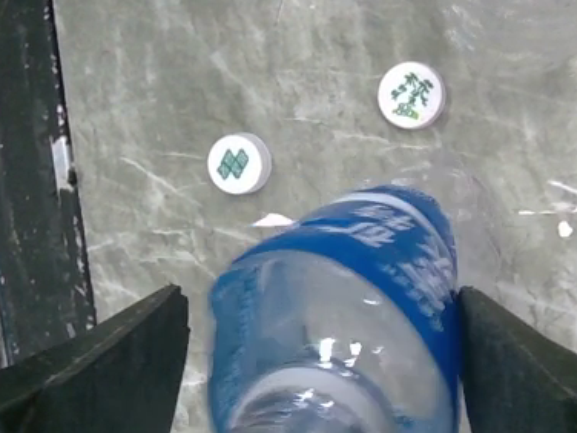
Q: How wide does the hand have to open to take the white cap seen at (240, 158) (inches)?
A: 1.3 in
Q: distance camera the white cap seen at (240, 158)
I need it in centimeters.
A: 29.5 cm
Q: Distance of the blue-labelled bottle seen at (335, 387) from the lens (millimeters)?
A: 104 mm
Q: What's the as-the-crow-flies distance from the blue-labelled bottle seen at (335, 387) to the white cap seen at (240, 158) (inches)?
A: 8.1 in
